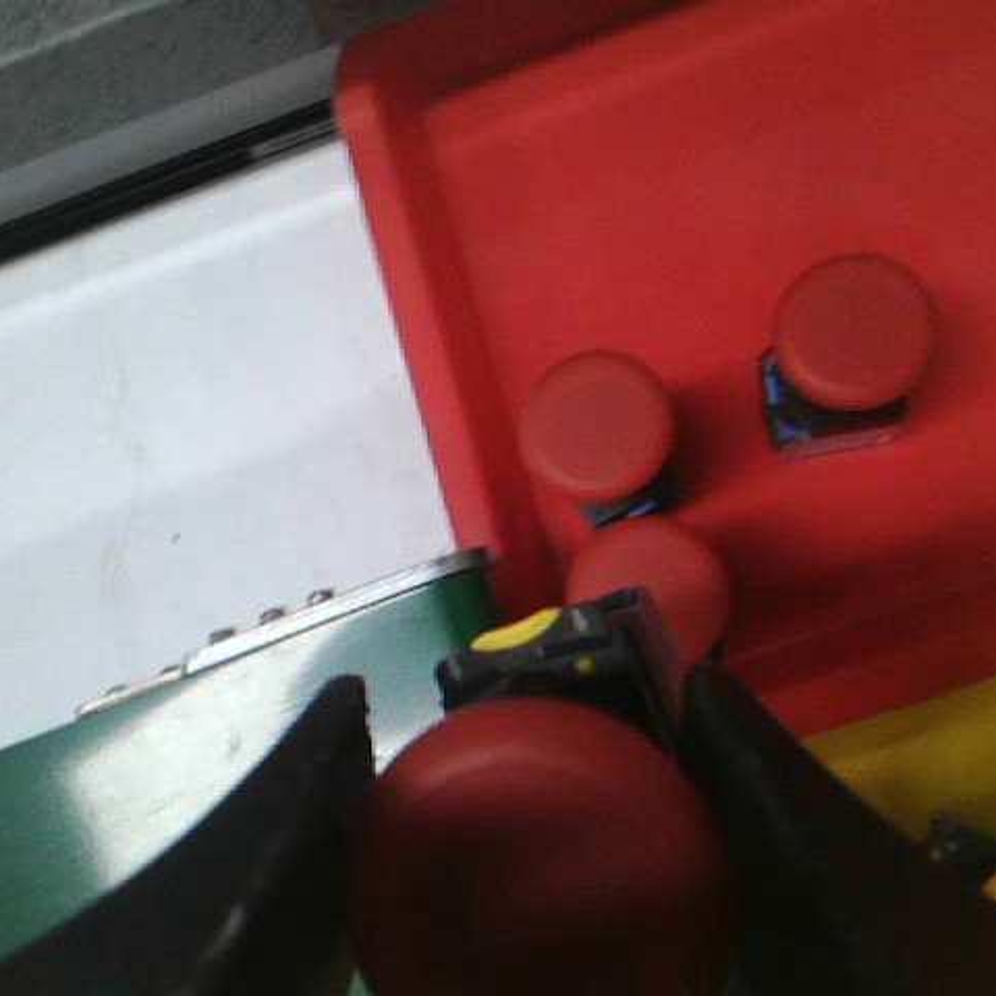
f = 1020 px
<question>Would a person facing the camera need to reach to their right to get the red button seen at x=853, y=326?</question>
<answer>no</answer>
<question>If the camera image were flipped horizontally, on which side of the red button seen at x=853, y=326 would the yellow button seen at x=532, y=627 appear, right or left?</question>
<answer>right</answer>
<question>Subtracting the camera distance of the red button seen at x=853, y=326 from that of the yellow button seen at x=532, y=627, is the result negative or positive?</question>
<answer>negative</answer>
